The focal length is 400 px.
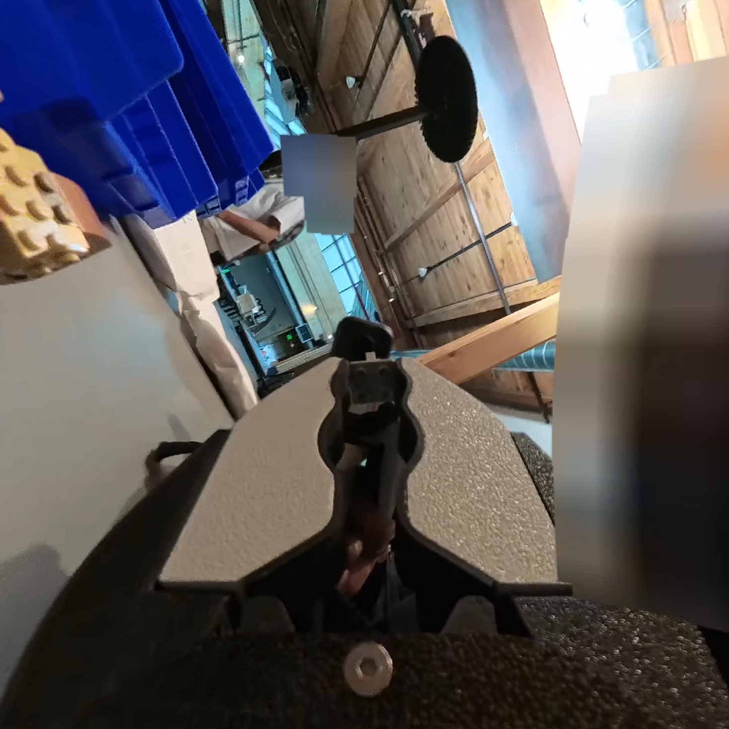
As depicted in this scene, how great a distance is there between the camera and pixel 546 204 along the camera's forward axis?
7.496ft

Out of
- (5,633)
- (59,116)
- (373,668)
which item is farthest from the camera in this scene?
(59,116)

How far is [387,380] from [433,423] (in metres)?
0.040

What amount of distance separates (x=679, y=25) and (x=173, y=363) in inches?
119.20

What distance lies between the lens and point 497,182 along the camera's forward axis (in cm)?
371.9

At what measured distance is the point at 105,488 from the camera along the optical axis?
152mm

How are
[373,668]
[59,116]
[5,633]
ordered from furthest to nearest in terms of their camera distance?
[59,116] > [5,633] > [373,668]

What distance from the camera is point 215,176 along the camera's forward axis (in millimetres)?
609

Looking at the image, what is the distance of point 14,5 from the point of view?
0.220 m

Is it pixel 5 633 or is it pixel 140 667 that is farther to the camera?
pixel 5 633

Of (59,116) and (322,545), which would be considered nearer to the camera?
(322,545)

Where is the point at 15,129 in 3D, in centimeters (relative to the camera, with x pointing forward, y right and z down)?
(23.4, -18.9, -12.6)

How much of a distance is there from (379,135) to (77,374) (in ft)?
18.759

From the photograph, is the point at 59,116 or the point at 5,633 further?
the point at 59,116

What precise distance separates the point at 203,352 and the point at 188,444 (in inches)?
11.12

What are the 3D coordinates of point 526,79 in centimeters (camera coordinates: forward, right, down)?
(230.6, 89.2, -154.1)

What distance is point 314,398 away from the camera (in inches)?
4.12

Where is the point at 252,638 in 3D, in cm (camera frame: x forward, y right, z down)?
(5.0, -1.4, 3.6)

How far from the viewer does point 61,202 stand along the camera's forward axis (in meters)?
0.114

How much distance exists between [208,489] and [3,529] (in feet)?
0.212

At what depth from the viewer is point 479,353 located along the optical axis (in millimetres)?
1874

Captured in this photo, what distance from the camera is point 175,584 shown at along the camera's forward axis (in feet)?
0.198

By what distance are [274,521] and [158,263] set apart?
455 mm
